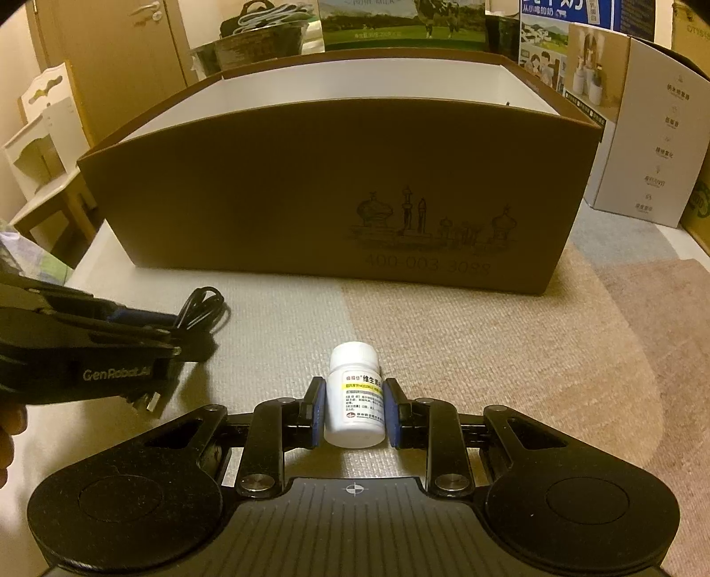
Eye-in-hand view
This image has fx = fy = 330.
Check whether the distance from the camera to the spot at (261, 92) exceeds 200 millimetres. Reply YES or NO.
YES.
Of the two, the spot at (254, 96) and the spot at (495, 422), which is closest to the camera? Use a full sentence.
Looking at the spot at (254, 96) and the spot at (495, 422), the camera sits closer to the spot at (495, 422).
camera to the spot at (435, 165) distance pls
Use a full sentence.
The spot at (435, 165) has a depth from the camera of 145 millimetres.
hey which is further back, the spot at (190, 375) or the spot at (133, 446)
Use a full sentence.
From the camera's viewpoint, the farther of the spot at (190, 375) and the spot at (133, 446) is the spot at (190, 375).
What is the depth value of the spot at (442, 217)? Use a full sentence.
The distance from the camera to the spot at (442, 217) is 168 millimetres.
